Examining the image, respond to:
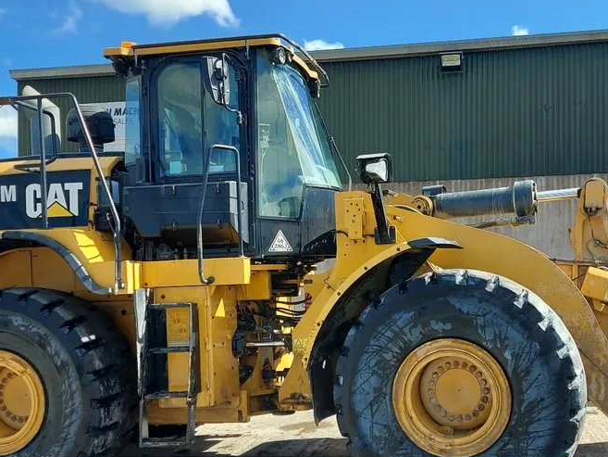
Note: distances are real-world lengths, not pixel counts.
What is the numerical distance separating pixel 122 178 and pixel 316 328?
1.84 meters

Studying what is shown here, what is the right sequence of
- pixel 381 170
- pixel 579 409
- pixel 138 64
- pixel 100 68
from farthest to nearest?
1. pixel 100 68
2. pixel 138 64
3. pixel 381 170
4. pixel 579 409

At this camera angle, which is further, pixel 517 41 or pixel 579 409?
pixel 517 41

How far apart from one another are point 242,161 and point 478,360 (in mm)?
2024

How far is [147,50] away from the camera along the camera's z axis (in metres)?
4.90

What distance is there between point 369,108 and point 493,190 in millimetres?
6038

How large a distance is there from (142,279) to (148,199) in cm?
54

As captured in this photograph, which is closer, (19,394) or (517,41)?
(19,394)

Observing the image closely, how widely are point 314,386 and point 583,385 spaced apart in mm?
1569

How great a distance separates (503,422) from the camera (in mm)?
3637

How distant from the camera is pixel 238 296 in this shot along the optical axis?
188 inches

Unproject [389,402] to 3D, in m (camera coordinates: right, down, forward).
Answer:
(0.47, 0.97, 3.83)

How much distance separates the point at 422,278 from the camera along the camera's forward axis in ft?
12.8

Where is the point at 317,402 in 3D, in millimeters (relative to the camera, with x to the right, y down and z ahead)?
(86, 1067, 4259)

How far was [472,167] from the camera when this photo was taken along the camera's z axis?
10.3 metres

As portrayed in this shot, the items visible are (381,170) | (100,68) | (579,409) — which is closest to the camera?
(579,409)

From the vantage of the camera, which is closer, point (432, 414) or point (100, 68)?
point (432, 414)

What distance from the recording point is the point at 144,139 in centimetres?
488

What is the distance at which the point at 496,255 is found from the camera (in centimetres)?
419

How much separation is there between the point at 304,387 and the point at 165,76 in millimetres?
2271

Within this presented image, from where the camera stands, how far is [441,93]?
10.5m

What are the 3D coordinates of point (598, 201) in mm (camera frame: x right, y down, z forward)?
(1998, -185, 4643)

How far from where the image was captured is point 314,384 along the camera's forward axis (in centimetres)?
423
